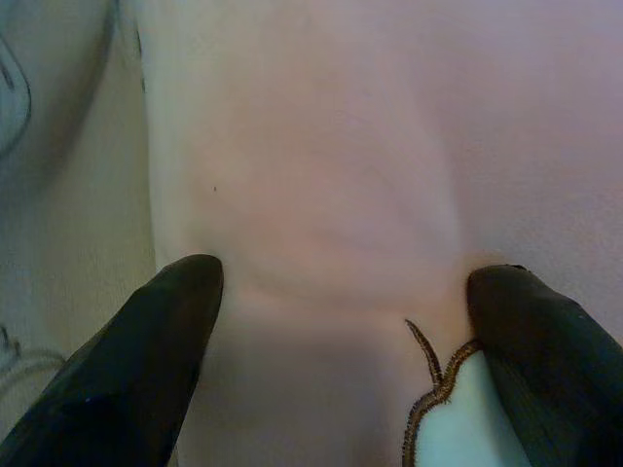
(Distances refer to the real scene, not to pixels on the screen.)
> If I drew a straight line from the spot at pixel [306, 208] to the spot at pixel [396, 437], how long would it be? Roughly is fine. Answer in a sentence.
The segment joining the spot at pixel [306, 208] and the spot at pixel [396, 437] has a length of 6 cm.
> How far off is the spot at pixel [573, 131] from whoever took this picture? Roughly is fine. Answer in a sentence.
Judging by eye, the spot at pixel [573, 131] is 9 cm from the camera.
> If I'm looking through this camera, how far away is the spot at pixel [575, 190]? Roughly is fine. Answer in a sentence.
In this image, the depth of the spot at pixel [575, 190] is roughly 9 cm.
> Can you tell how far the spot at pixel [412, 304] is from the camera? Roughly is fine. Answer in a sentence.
From the viewpoint of this photo, the spot at pixel [412, 304] is 9 cm away.
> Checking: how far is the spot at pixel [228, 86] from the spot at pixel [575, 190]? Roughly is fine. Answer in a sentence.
The direct distance between the spot at pixel [228, 86] and the spot at pixel [575, 190] works out to 9 cm.
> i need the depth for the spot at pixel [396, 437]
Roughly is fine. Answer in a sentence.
Seen from the camera, the spot at pixel [396, 437] lies at a depth of 9 cm.
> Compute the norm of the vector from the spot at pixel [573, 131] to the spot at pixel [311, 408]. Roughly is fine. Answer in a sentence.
In the real scene, the spot at pixel [573, 131] and the spot at pixel [311, 408] are separated by 9 cm, point to point.
